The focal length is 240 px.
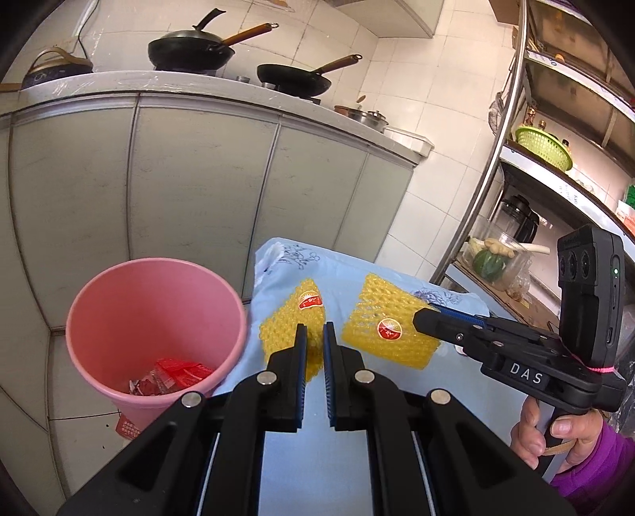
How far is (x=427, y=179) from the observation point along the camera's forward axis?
1039mm

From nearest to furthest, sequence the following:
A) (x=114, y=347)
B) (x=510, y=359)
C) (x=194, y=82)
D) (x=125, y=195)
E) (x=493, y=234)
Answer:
(x=510, y=359) < (x=114, y=347) < (x=194, y=82) < (x=125, y=195) < (x=493, y=234)

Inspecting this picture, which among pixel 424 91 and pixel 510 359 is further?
pixel 424 91

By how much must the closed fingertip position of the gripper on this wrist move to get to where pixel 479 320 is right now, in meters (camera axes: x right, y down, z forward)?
(0.126, 0.005, 0.025)

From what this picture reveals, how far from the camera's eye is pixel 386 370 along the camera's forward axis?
278 millimetres

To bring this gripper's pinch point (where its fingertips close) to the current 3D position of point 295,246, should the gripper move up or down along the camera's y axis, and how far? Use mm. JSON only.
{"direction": "up", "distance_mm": 76}

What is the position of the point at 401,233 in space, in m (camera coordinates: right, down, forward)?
(0.438, -0.186, 1.199)

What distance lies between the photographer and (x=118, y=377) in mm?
259

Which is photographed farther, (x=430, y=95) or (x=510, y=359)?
(x=430, y=95)

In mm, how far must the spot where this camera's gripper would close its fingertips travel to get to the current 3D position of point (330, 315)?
208

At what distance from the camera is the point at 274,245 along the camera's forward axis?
43.9 cm

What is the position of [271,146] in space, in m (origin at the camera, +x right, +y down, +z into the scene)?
(-0.126, -0.346, 0.622)

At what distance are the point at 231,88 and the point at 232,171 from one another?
23.2 cm

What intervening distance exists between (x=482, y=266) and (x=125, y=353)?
833 millimetres

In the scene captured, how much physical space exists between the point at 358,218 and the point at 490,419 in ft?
3.028

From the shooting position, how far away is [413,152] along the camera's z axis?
0.979 m

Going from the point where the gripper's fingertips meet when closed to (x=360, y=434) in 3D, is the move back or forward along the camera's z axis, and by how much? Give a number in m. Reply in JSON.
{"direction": "forward", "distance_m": 0.064}

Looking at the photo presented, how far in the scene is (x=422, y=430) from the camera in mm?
62

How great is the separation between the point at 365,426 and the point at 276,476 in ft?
0.463

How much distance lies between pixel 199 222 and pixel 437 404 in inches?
27.37

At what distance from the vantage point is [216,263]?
741 mm

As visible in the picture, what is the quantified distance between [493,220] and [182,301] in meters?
1.011

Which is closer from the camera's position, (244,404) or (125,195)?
(244,404)

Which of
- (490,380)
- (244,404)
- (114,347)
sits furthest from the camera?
(490,380)

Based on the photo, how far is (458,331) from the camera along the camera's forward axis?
14.0cm

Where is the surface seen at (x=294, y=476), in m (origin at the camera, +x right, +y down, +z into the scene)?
(-0.017, 0.165, 0.143)

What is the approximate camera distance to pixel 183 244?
630mm
